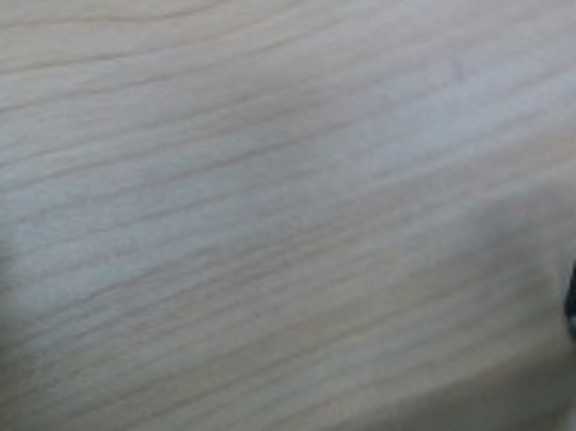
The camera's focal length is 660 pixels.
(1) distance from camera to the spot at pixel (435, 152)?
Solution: ~11.4 centimetres.
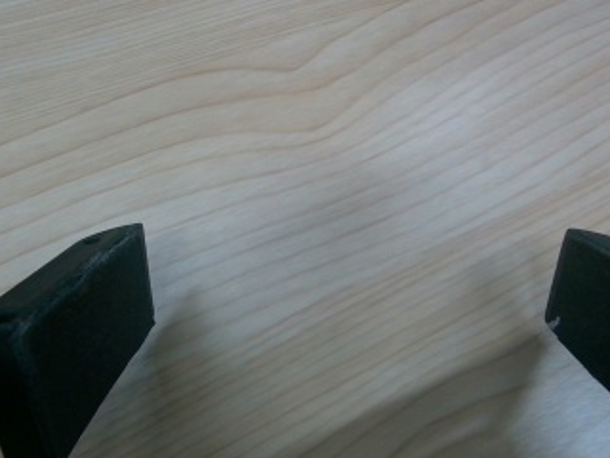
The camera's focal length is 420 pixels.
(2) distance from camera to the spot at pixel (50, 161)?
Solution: ~12.4 centimetres.
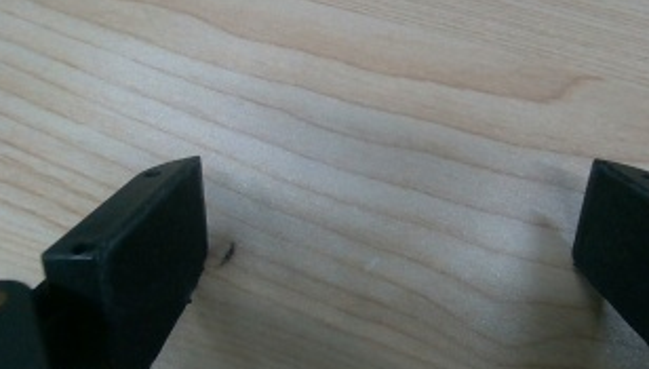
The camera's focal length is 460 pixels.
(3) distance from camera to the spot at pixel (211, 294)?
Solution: ~10.4 centimetres.
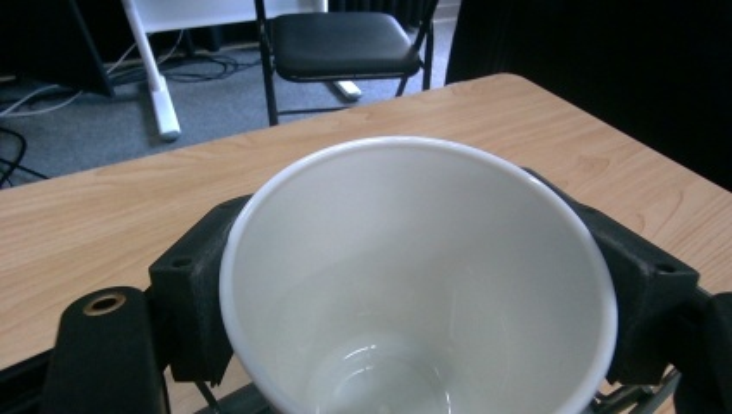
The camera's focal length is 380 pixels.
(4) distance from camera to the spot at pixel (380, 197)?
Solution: ~9.2 centimetres.
